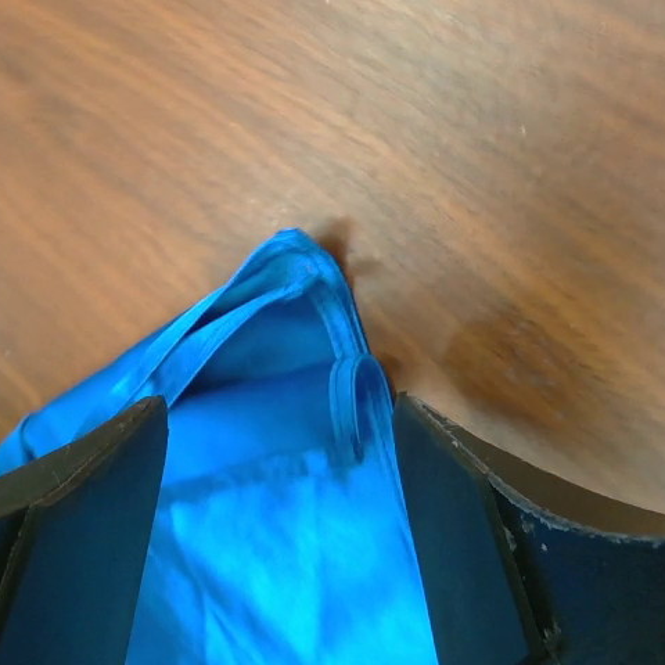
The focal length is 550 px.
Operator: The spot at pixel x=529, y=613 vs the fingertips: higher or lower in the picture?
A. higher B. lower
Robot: B.
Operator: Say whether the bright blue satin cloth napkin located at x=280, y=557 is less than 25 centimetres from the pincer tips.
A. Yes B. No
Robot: A.
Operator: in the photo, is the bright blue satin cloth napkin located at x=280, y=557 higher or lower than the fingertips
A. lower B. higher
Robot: A.
